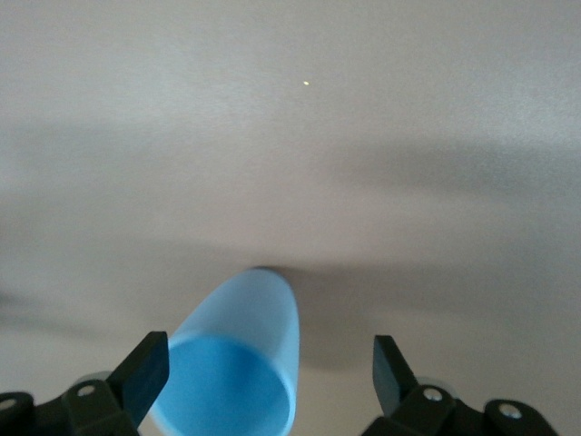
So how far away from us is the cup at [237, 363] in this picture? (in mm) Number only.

242

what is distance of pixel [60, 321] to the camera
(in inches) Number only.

12.1

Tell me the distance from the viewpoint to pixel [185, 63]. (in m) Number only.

0.243

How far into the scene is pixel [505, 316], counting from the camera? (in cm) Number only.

26.0

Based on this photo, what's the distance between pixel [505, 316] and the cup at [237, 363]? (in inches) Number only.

7.8

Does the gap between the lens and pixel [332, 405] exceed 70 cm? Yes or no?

No

